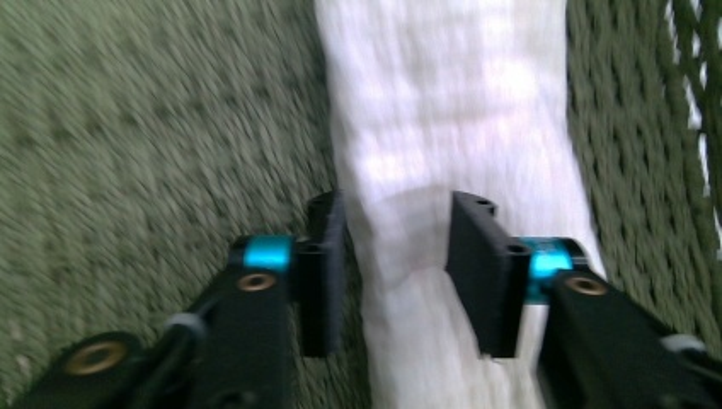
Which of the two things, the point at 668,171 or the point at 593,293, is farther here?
the point at 668,171

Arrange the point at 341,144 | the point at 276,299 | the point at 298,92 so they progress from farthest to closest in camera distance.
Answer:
the point at 298,92 > the point at 341,144 > the point at 276,299

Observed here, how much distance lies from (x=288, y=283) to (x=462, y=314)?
0.060m

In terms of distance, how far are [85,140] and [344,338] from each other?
0.104m

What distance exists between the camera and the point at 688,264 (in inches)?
5.50

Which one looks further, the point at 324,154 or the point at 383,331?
the point at 324,154

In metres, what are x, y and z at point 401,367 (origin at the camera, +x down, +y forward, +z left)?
(0.046, 0.104, -0.011)

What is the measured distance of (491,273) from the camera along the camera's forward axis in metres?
0.075

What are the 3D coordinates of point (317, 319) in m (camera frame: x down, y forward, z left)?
(0.024, 0.076, 0.009)

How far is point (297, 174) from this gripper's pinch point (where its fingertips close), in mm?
37

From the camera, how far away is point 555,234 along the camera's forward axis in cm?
11.6

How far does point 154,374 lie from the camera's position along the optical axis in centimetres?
5.3

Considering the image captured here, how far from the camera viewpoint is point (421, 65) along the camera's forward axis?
0.100 meters

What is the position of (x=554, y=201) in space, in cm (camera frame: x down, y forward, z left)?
(-0.1, 11.5, -6.0)

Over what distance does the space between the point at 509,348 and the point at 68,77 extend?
0.479ft

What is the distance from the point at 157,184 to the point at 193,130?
0.82 inches

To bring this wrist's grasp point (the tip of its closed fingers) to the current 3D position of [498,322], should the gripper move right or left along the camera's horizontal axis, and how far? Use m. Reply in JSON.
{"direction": "right", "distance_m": 0.018}

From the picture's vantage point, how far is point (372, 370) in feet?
0.362

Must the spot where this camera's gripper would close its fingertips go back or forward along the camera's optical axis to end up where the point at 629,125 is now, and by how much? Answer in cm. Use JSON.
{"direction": "forward", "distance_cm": 2.3}

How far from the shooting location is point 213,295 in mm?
66

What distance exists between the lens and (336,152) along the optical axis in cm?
11.5

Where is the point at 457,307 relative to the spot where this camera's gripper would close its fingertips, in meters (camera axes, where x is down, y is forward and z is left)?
(0.023, -0.004, -0.019)

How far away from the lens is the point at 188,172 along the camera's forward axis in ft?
0.391

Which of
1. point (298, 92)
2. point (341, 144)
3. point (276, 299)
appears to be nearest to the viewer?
point (276, 299)

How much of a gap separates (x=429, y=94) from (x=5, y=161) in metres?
0.130

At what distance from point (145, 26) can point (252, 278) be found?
98 mm
